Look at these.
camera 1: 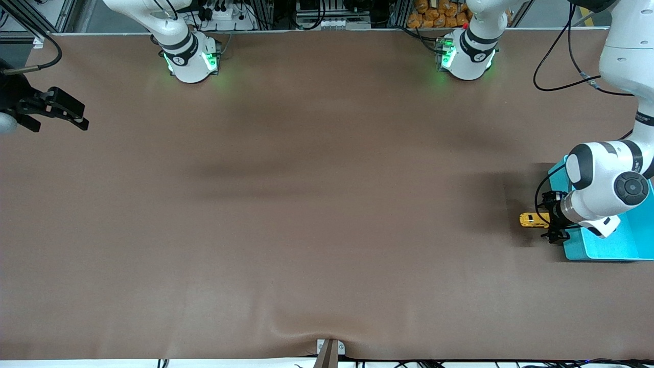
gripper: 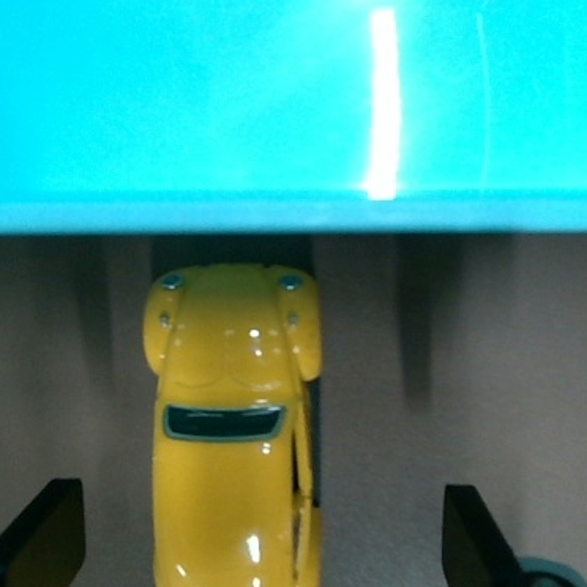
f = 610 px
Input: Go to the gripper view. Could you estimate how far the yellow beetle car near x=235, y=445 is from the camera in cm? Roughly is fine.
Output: 15 centimetres
